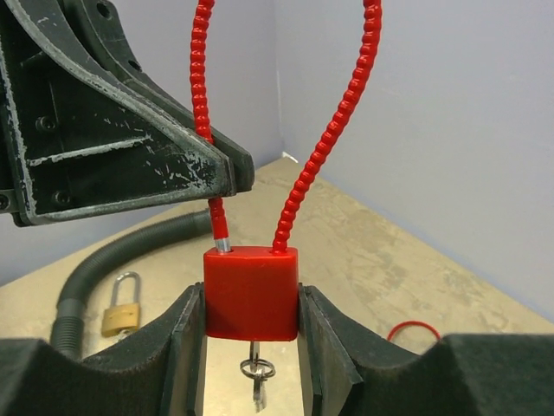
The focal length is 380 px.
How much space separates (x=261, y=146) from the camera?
932 mm

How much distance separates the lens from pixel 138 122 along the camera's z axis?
0.437 ft

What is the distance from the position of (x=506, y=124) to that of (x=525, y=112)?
0.091 feet

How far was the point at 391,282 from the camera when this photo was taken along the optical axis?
619 mm

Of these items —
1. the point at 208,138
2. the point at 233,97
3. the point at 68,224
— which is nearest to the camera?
the point at 208,138

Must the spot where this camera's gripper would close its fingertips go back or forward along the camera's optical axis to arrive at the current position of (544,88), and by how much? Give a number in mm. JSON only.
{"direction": "forward", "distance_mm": 297}

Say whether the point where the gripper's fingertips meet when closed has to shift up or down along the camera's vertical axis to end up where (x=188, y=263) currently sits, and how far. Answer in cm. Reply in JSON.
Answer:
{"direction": "down", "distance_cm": 7.4}

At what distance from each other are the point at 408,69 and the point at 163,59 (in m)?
0.433

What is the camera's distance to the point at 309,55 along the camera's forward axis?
2.457ft

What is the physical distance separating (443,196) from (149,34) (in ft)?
1.892

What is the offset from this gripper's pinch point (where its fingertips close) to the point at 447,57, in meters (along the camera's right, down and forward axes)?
(0.241, -0.234, 0.378)

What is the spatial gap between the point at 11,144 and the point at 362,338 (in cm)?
14.0

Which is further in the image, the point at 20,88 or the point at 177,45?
the point at 177,45

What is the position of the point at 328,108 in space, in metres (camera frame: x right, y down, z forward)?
(0.103, -0.200, 0.768)

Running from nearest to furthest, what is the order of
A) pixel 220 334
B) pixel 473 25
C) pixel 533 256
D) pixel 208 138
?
1. pixel 220 334
2. pixel 208 138
3. pixel 473 25
4. pixel 533 256

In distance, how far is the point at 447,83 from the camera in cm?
53.8

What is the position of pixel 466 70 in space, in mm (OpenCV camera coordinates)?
(251, -182, 510)

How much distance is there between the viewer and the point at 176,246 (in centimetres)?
72.2

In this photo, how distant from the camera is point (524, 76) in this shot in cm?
45.7

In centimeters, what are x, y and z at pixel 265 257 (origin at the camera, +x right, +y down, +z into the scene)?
(-0.4, 1.7, 12.7)

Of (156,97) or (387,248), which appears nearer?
(156,97)

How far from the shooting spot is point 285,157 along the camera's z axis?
95.7 centimetres

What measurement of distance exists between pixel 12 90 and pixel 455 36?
53.0cm

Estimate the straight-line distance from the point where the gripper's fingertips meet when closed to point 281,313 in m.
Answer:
0.025

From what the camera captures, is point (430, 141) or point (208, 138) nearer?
point (208, 138)

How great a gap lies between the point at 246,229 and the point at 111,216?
0.289m

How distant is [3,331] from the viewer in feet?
1.941
